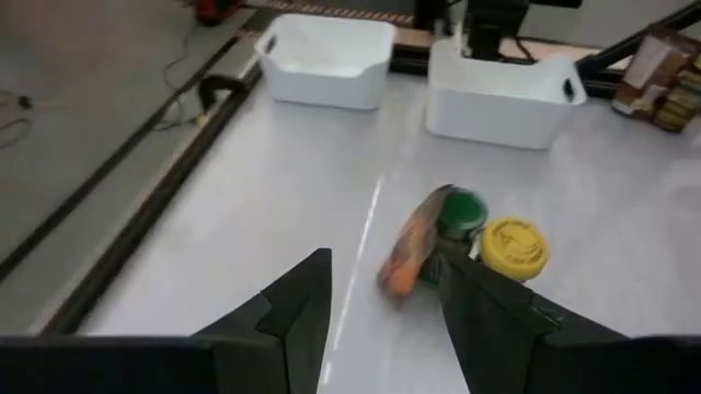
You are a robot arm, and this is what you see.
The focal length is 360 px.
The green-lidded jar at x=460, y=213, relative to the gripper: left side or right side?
right
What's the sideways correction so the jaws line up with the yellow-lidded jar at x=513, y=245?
right 4.2 in
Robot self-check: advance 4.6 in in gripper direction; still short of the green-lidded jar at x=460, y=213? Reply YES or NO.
YES
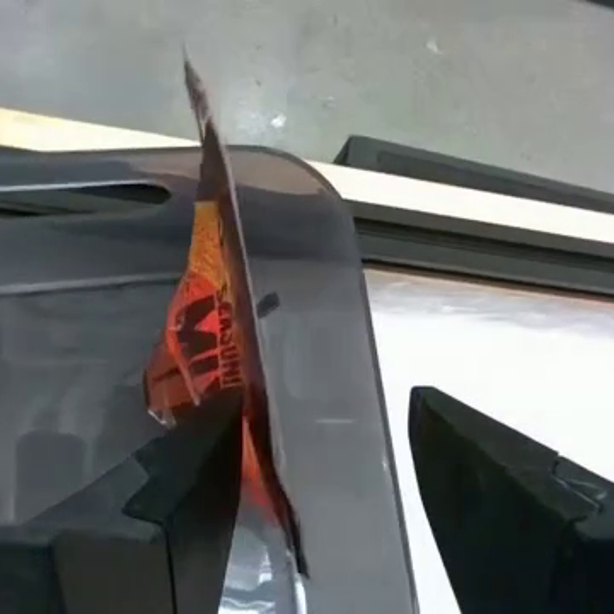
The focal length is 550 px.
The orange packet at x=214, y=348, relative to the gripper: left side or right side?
left
